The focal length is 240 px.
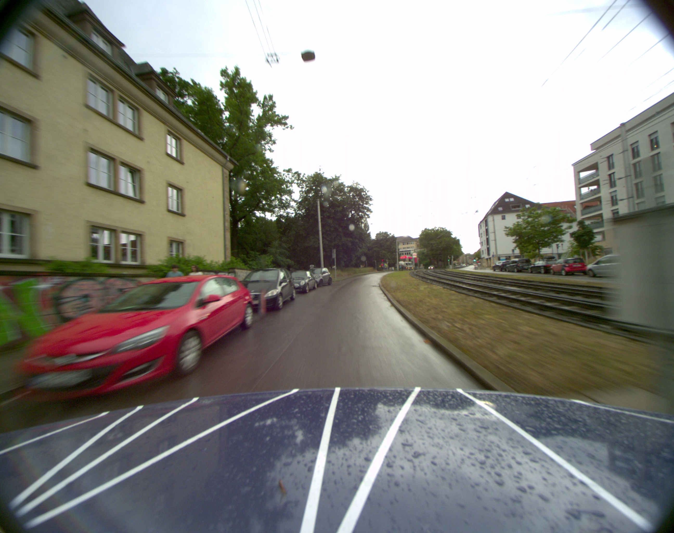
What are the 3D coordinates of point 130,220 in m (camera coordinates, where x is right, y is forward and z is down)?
(-11.66, 13.30, -2.71)

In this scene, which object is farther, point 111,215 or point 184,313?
point 111,215

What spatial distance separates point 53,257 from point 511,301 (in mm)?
19082

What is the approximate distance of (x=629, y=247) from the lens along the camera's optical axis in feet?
6.57

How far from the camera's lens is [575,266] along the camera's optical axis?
68.0ft

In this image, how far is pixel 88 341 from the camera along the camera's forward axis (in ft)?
9.77

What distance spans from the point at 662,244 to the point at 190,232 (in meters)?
21.0

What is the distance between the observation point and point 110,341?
3.01m

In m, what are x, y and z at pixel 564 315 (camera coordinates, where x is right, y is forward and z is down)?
(6.58, 6.89, 1.34)

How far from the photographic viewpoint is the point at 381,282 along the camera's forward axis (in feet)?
70.3

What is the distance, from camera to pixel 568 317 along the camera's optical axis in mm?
6617

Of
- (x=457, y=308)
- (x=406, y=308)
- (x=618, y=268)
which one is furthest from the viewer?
(x=406, y=308)

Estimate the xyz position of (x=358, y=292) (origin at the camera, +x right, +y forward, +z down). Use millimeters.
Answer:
(1262, 14804, 1458)

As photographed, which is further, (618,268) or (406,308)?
(406,308)

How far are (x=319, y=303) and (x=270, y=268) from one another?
17.0 meters

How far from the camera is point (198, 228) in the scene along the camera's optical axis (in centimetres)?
1849

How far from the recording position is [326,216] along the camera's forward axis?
1417 inches

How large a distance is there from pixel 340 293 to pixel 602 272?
12.4 m

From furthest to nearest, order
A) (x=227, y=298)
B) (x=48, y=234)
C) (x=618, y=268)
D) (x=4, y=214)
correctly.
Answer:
(x=48, y=234)
(x=4, y=214)
(x=227, y=298)
(x=618, y=268)

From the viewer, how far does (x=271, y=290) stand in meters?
8.67

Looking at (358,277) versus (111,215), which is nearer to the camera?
(111,215)

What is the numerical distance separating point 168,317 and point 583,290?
16.3 metres

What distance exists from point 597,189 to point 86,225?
67639 mm
